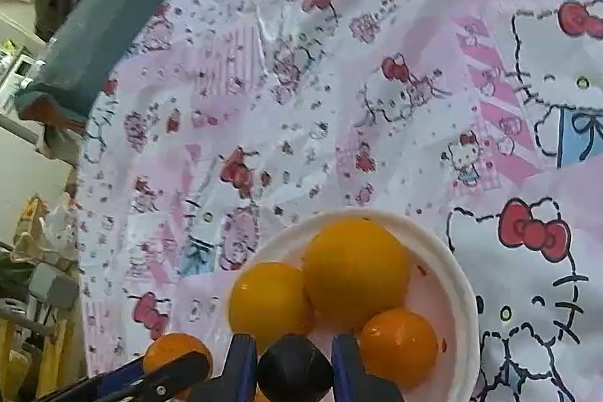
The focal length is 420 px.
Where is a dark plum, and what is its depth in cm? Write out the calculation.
Position in the image: (296, 372)
Opposite edges: (268, 347), (318, 401)
Size in pixels = sqrt((318 - 268)**2 + (401 - 347)**2) = 74 px
Real size ~ 2.1 cm
Distance from the camera = focal length * real size / size in pixels = 420 * 2.1 / 74 = 11.9 cm
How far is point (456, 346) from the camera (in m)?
0.202
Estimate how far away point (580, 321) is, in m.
0.165
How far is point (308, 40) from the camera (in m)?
0.395
